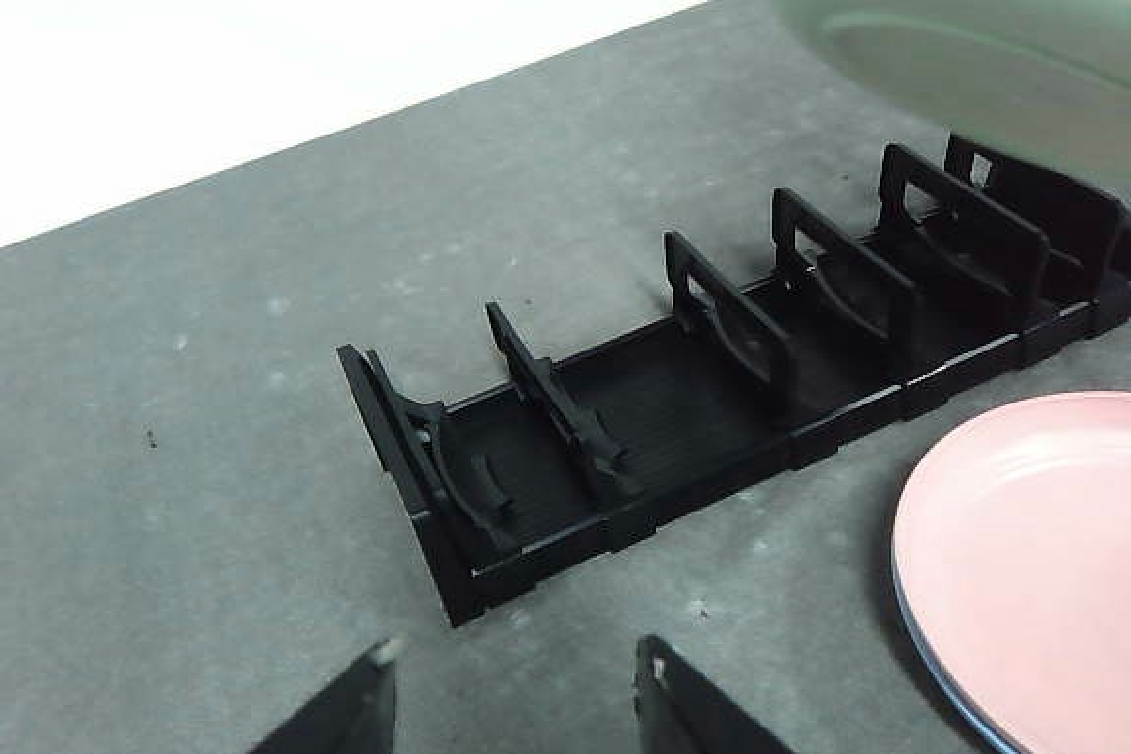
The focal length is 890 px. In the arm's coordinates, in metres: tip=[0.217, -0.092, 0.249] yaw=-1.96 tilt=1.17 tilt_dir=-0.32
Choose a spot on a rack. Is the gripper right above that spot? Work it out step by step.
Rack: pixel (717, 395)
Going straight down, the gripper lands: below the picture
Gap right in the picture ≈ 0.069 m
Gap up in the picture ≈ 0.282 m
Picture right, in the arm's axes = (cos(yaw), sin(yaw)) = (cos(-1.96), sin(-1.96)) = (-0.379, -0.925)
Picture up, in the arm's axes = (-sin(yaw), cos(yaw)) = (0.925, -0.379)
Move = gap right * picture right + gap up * picture up = 0.069 * (-0.379, -0.925) + 0.282 * (0.925, -0.379) = (0.235, -0.171) m
Target = tip + move = (0.217, -0.092) + (0.235, -0.171) = (0.452, -0.263) m
Length of the move = sqrt(0.235^2 + (-0.171)^2) = 0.291 m
Lined up (within 0.02 m)? 0.291 >= 0.02, so no
